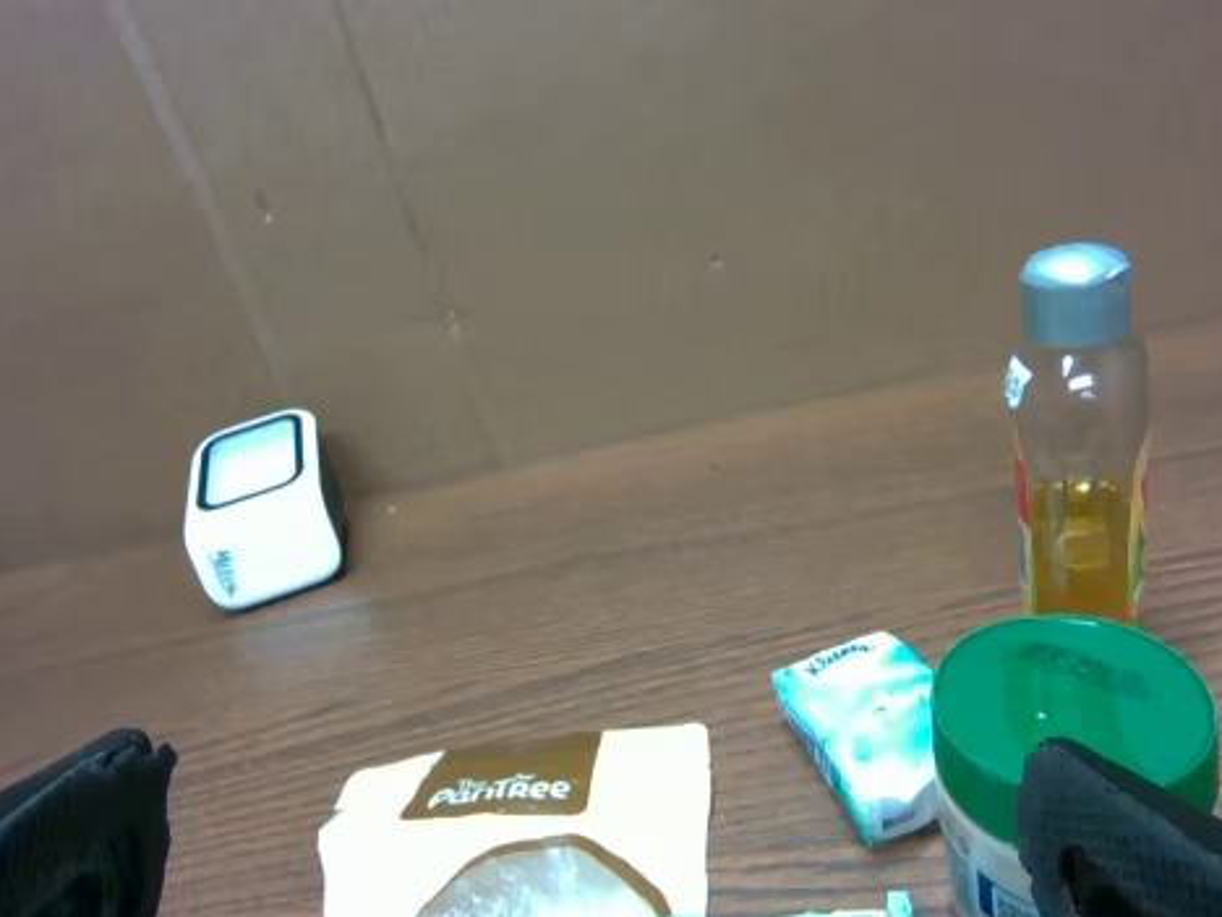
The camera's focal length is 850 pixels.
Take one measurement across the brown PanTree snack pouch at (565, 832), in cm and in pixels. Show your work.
True size: about 14.9 cm
Edges: (322, 832), (706, 832)
Apparent size = 706 - 322 = 384 px
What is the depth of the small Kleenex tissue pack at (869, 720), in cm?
31.7
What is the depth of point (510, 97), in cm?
54.1
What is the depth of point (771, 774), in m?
0.323
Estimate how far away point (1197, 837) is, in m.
0.069
